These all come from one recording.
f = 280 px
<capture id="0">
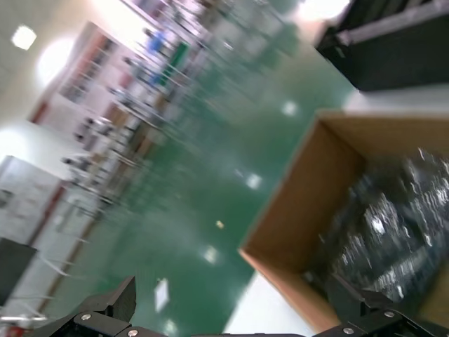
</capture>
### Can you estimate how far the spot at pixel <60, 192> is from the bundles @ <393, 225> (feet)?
23.4 ft

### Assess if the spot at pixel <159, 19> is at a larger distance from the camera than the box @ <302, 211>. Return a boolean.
true

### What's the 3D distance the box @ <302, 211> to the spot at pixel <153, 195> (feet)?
13.1 ft

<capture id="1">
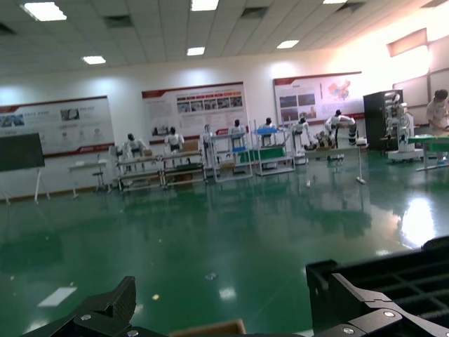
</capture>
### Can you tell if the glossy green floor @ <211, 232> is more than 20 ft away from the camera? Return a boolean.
false

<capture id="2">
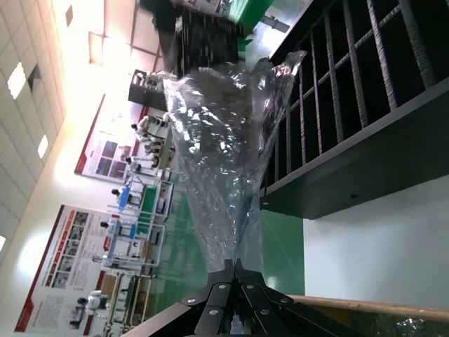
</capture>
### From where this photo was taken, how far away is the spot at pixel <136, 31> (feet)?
23.2 ft

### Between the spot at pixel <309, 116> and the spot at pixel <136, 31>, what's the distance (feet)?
25.7 ft

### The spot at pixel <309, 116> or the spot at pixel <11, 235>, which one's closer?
the spot at pixel <309, 116>

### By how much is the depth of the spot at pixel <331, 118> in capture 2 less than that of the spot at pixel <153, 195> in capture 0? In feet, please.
12.5 ft

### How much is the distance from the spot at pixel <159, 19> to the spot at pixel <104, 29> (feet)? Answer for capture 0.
4.0 ft

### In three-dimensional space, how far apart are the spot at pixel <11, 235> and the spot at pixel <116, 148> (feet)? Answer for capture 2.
10.2 ft

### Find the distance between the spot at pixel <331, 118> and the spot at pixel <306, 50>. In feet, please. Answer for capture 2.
0.6 ft

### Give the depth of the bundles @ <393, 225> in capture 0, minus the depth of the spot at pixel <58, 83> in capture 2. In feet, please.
-20.5 ft

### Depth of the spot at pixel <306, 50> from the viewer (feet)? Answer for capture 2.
1.7 ft

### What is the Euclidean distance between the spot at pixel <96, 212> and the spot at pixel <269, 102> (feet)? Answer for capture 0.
18.2 ft

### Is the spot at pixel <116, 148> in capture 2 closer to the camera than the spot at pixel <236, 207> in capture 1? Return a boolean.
false

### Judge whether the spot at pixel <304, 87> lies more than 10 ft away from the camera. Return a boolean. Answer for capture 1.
true

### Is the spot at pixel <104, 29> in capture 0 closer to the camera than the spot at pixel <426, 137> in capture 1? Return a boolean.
false

